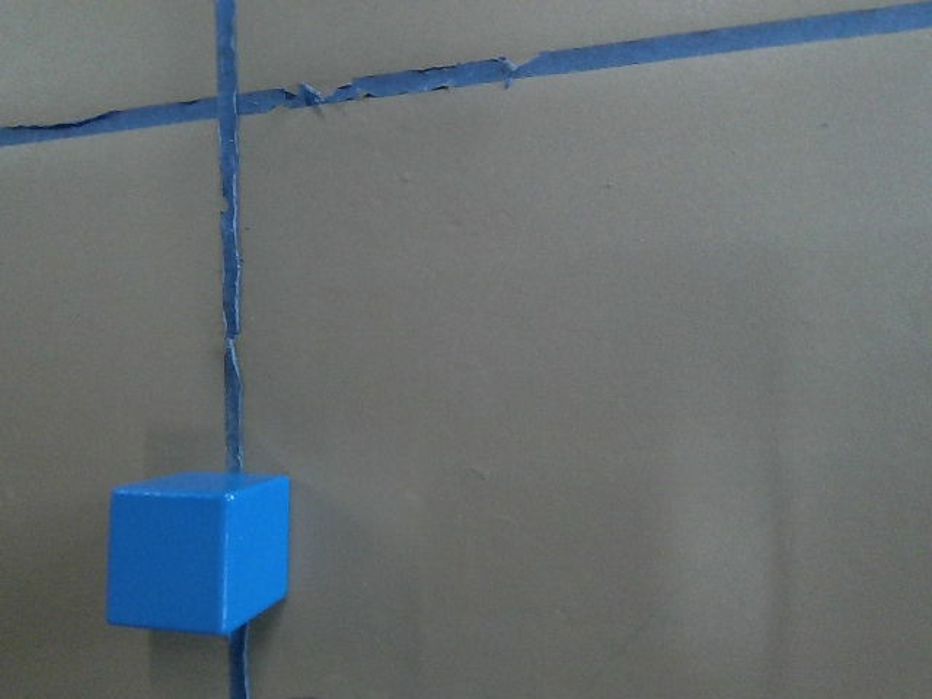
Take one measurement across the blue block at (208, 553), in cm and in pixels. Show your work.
Physical size: about 6.6 cm
Edge pixels: (110, 548), (287, 557)
Size in the image = sqrt((287 - 110)^2 + (557 - 548)^2) = 177 px
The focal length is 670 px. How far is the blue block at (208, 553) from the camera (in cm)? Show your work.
Depth = focal length * physical size / size in the image = 670 * 6.6 / 177 = 25.0 cm
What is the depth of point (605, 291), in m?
0.27
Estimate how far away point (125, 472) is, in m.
0.30
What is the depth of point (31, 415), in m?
0.31
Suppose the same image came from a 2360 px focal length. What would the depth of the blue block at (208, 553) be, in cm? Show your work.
Depth = focal length * physical size / size in the image = 2360 * 6.6 / 177 = 88.0 cm
